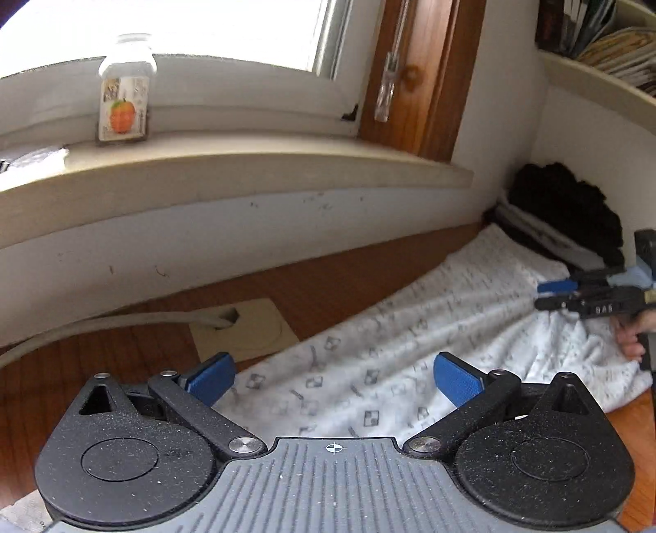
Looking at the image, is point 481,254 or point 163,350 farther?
point 481,254

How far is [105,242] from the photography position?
0.155 m

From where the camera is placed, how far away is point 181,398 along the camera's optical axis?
0.250 ft

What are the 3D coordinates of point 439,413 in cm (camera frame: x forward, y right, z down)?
(15.3, 5.9, 7.4)

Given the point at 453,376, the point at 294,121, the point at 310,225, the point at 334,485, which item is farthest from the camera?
the point at 294,121

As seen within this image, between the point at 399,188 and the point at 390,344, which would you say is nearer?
the point at 390,344

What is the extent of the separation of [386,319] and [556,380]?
0.497ft

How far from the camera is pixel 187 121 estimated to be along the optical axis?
23.3cm

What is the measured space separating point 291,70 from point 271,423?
1.090 feet

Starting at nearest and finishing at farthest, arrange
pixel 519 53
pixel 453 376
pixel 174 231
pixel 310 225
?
pixel 453 376 < pixel 174 231 < pixel 310 225 < pixel 519 53

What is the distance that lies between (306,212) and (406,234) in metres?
0.183

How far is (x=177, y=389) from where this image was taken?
0.264ft

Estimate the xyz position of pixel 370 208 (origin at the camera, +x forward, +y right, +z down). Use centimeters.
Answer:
(32.8, 3.9, -7.9)

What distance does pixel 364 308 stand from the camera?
24.9 centimetres

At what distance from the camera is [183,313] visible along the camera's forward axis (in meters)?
0.185

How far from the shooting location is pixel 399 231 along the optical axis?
1.283ft

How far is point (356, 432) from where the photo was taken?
136 mm

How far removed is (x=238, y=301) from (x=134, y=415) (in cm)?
16.1

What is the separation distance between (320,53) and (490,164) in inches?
14.85

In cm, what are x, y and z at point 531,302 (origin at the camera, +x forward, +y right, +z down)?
(31.3, 23.6, 2.6)

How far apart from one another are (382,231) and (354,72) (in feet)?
0.700

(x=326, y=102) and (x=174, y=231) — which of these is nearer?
(x=174, y=231)

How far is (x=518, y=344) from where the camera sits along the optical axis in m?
0.227
